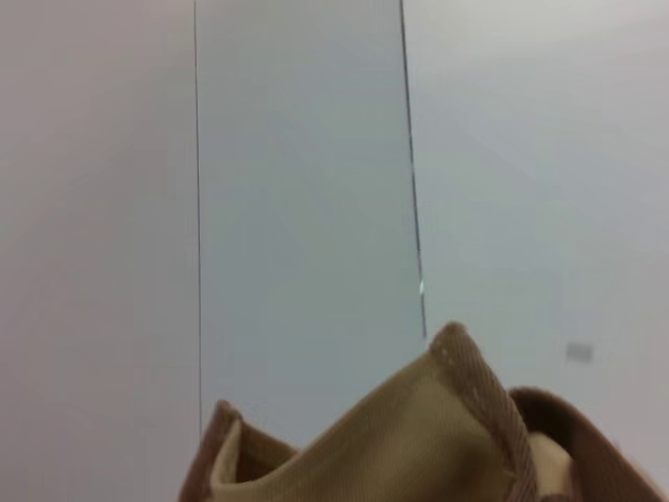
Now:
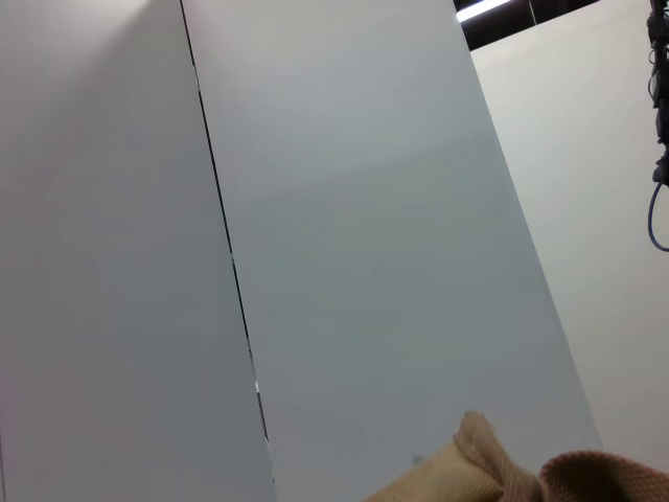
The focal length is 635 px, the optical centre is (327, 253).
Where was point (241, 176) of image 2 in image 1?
[427, 52]
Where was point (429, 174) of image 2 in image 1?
[630, 53]
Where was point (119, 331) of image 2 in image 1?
[300, 179]
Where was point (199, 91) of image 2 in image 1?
out of view
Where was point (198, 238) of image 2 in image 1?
[377, 110]
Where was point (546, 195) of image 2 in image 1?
out of view
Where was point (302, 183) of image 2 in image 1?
[489, 60]
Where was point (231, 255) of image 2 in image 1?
[408, 132]
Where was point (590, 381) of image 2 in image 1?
out of view
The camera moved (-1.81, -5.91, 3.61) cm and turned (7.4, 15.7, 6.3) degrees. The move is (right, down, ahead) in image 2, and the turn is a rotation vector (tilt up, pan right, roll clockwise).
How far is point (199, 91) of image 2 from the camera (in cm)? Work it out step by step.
Same point in image 1: out of view, so can't triangulate
Depth by eye ≈ 100.6 cm
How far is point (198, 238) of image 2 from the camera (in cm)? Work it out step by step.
Same point in image 1: (377, 110)
Lens distortion: small
Corrected for the turn = (377, 110) rotated by (-7.4, -15.7, -6.3) degrees = (191, 198)
Parallax in y = 198 - 238 = -40 px
Pixels from centre = 198 - 253 = -55 px
Depth = (focal length × move down - pixels from centre × move ahead) / parallax = (635 × (-5.91) - (-55) × 3.61) / (-40) = (-3752.85 - (-198.55)) / (-40) = -3554.3 / (-40) = 88.9 cm
